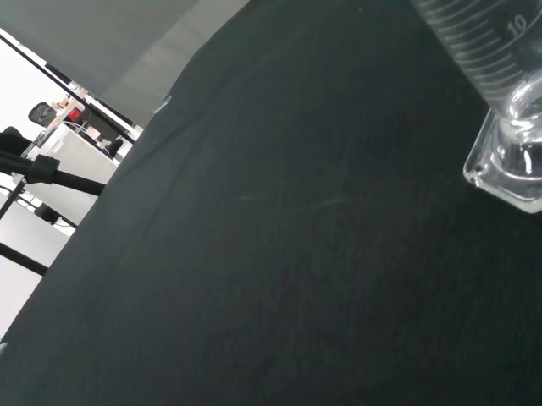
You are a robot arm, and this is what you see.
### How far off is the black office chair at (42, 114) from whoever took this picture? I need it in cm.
601.6 cm

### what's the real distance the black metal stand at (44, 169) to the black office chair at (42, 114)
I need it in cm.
587.2 cm

